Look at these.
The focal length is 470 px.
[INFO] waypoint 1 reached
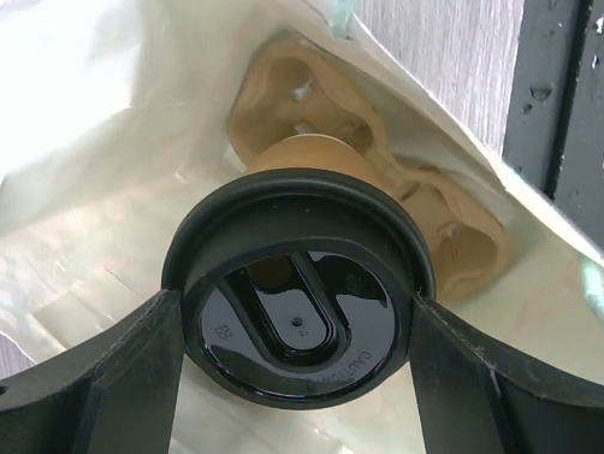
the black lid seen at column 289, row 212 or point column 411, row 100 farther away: point column 411, row 100
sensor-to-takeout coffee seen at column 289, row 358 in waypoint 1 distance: 15.0 cm
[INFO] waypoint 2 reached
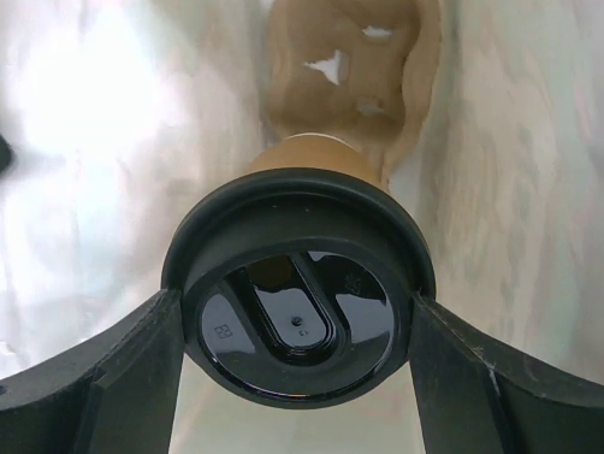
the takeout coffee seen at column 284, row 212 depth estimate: 13.2 cm
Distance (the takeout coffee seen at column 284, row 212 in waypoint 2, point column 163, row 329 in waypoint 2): 4.4 cm
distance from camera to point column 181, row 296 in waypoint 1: 13.8 cm
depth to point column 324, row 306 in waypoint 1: 14.1 cm
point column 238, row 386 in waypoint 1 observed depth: 15.3 cm
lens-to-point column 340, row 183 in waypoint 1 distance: 13.5 cm
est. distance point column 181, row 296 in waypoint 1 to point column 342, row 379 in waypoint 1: 5.8 cm
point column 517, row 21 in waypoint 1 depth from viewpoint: 32.6 cm
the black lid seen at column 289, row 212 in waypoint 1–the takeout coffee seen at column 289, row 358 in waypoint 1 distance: 5.0 cm
